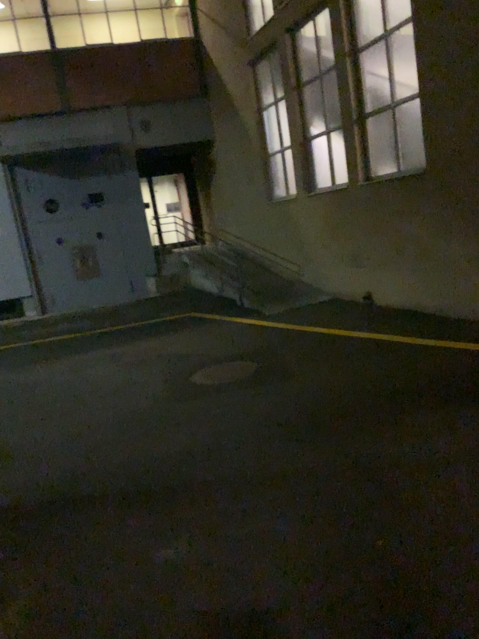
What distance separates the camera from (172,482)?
337cm

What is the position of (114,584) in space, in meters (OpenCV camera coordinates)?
(-0.57, 1.24, 2.43)

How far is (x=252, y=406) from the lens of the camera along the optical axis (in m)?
4.50

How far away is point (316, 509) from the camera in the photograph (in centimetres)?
277

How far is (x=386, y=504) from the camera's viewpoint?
2.71 m

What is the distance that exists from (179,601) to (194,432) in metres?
1.94

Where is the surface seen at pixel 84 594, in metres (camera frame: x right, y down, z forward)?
(-0.69, 1.27, 2.40)

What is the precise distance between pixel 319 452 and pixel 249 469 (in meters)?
0.47

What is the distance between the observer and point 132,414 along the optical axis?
485 centimetres

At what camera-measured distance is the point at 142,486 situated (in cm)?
337

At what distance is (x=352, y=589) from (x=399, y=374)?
2.75 metres

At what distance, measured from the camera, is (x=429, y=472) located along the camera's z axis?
2.96 meters

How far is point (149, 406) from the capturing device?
4.97 meters

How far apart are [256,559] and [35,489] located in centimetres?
182

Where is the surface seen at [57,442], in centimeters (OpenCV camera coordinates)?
(-150, 107, 441)

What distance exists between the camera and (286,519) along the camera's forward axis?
272 centimetres
